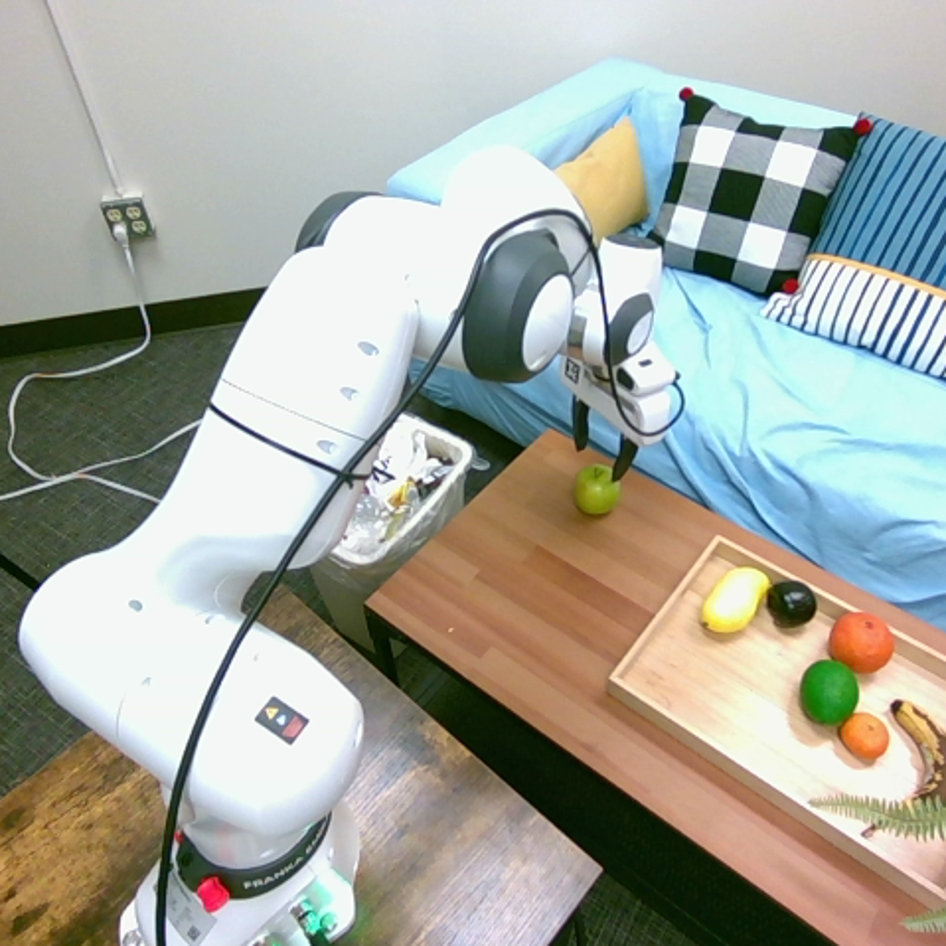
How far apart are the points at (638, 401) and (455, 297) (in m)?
0.52
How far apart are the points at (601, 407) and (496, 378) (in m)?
0.56
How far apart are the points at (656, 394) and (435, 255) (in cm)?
54.2
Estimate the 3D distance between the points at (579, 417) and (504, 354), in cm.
64.7
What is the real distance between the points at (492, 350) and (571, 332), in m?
0.40
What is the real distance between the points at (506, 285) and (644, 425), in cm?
53.7
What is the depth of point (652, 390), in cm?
99.0
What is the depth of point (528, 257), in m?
0.52
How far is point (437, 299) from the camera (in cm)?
52.8
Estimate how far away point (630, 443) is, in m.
1.07
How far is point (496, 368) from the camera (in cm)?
53.7
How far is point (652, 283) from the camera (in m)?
0.95
